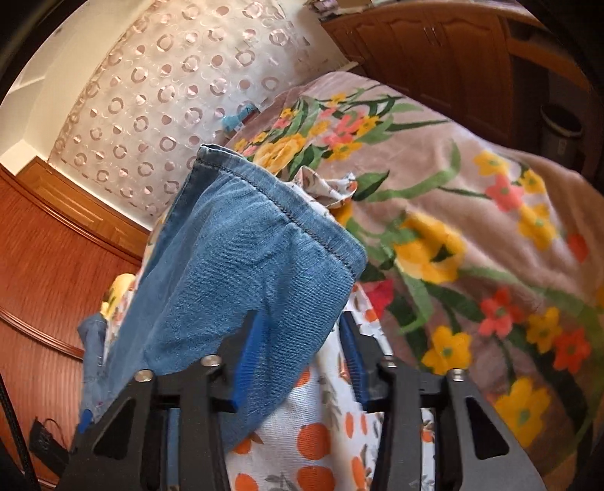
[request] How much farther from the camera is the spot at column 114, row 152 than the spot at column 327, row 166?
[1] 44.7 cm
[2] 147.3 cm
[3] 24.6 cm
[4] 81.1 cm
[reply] [4] 81.1 cm
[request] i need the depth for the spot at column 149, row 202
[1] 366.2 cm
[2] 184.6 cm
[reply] [2] 184.6 cm
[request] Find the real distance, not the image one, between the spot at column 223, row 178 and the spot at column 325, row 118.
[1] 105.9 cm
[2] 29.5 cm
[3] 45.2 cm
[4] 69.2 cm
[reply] [4] 69.2 cm
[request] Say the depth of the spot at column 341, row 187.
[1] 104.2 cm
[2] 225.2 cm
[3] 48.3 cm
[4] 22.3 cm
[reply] [3] 48.3 cm
